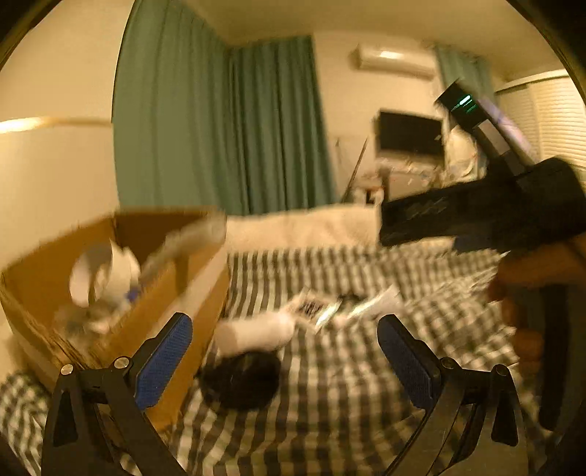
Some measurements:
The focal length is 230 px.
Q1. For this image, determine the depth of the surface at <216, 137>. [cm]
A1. I'd estimate 168.2 cm.

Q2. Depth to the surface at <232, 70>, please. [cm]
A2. Roughly 178.5 cm.

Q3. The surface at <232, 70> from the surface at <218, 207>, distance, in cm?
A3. Looks like 157.9 cm.

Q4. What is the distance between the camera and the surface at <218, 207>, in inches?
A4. I'd estimate 69.7 in.

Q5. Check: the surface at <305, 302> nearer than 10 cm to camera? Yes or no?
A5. no

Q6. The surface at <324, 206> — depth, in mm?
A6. 2158 mm, roughly.

